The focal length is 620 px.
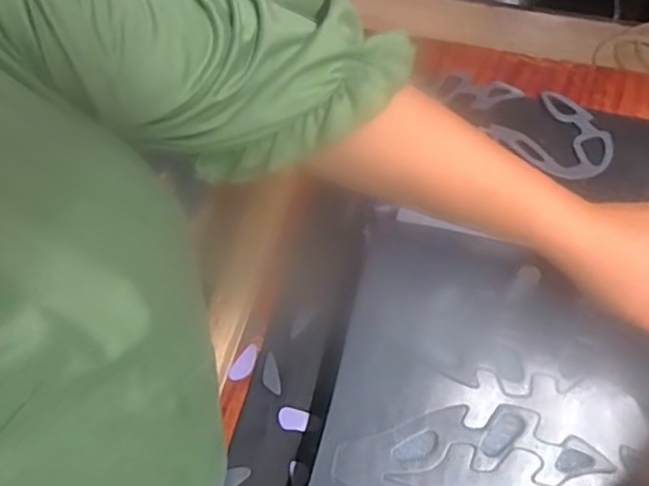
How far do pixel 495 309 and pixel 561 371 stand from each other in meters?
0.062

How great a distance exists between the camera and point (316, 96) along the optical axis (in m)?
0.329

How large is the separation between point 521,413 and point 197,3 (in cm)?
33.0

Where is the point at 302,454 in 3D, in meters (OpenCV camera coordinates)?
(-0.016, 0.159, 0.463)

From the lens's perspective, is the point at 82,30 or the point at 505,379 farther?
the point at 505,379

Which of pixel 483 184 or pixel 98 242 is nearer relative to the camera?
pixel 98 242

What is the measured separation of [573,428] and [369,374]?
5.60 inches

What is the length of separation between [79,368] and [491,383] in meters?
0.284

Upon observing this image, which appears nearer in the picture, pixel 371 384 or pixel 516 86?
pixel 371 384

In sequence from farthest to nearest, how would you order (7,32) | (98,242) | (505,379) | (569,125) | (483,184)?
(569,125) > (505,379) > (483,184) > (98,242) > (7,32)

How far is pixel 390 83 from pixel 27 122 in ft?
0.597

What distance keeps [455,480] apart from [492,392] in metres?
0.065

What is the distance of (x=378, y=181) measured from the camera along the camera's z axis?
37.7 centimetres

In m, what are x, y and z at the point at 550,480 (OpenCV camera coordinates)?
(0.149, 0.157, 0.408)

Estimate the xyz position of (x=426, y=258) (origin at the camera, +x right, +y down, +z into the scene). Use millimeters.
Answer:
(79, 12, 481)

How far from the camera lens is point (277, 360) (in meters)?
0.495

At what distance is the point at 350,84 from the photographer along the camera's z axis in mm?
331

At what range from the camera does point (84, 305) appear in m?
0.271

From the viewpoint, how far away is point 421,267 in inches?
18.74

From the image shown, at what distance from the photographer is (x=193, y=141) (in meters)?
0.345

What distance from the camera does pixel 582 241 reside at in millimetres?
371

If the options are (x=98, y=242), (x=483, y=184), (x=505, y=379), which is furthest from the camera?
(x=505, y=379)

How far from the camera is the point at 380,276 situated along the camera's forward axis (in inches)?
18.62
